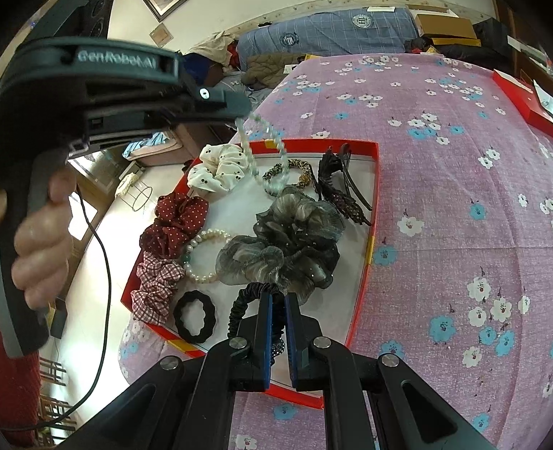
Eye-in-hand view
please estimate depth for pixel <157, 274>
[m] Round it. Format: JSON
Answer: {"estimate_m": 0.22}
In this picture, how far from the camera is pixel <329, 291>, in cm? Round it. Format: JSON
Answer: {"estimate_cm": 18}
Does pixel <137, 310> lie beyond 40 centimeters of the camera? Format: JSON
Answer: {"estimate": false}
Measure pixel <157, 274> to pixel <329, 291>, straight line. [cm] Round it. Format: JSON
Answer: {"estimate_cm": 19}
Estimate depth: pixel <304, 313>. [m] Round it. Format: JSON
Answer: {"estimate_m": 0.18}
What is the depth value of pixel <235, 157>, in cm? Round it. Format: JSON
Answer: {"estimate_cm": 29}
